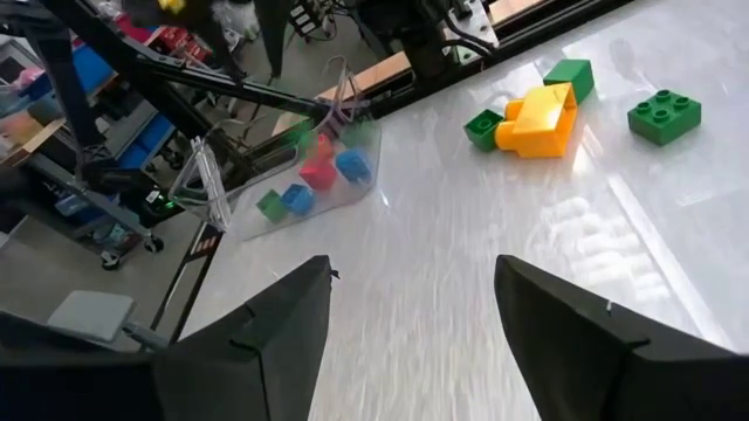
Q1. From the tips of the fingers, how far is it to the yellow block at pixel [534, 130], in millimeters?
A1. 266 mm

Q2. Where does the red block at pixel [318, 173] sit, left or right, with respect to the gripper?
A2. left

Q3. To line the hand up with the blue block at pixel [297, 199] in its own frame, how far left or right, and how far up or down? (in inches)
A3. left: 4.1 in, then down: 3.8 in

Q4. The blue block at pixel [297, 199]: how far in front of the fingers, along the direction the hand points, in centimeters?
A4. 34.5 cm

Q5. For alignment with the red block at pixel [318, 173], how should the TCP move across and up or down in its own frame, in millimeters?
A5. left: 73 mm, then down: 59 mm

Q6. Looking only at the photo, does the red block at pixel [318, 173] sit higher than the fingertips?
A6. yes

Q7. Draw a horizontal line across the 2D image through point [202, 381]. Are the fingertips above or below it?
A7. above

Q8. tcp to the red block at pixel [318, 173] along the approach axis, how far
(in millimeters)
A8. 325 mm

